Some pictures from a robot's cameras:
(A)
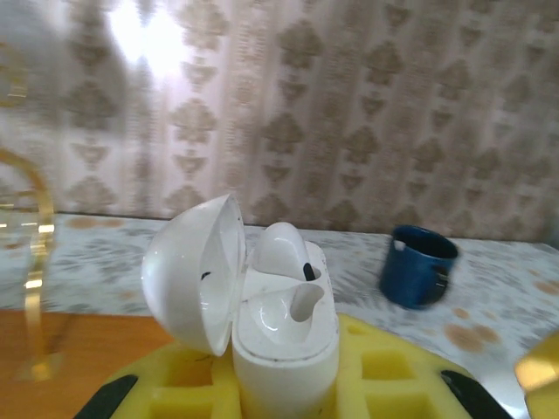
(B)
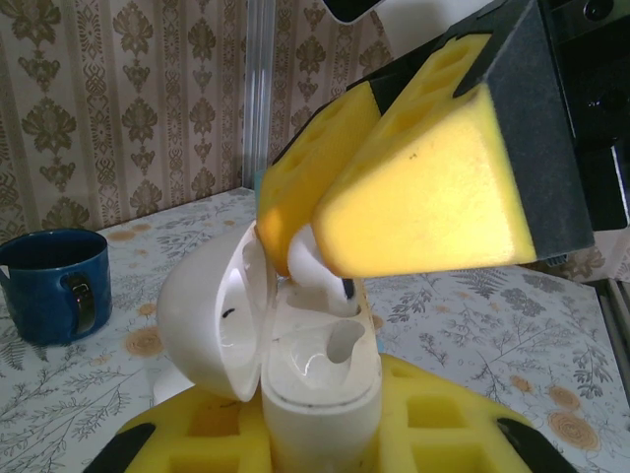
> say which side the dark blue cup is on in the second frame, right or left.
left
